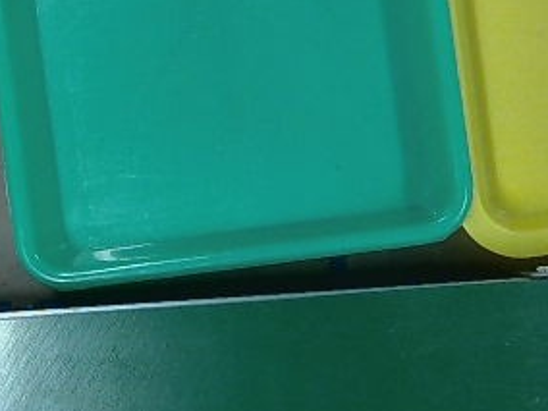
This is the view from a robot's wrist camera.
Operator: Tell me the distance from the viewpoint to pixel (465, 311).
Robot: Around 44.0 centimetres.
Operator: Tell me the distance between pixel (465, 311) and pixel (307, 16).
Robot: Around 19.1 centimetres, point to point.
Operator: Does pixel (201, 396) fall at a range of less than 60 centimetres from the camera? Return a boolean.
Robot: true
